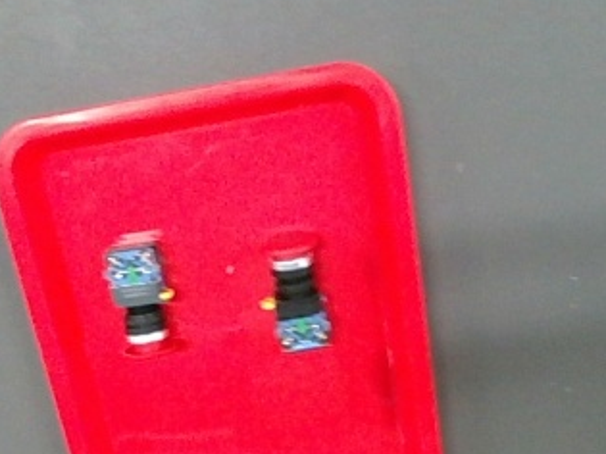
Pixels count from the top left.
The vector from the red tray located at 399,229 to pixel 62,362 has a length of twenty-five centimetres.
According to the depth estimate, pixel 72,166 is fifty-one centimetres from the camera.
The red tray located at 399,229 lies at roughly fifty centimetres from the camera.
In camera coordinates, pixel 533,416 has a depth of fifty-six centimetres.
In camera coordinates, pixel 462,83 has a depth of fifty-one centimetres.
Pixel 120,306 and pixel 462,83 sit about twenty-seven centimetres from each other.
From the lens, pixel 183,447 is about fifty-five centimetres away.
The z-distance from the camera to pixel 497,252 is fifty-three centimetres.
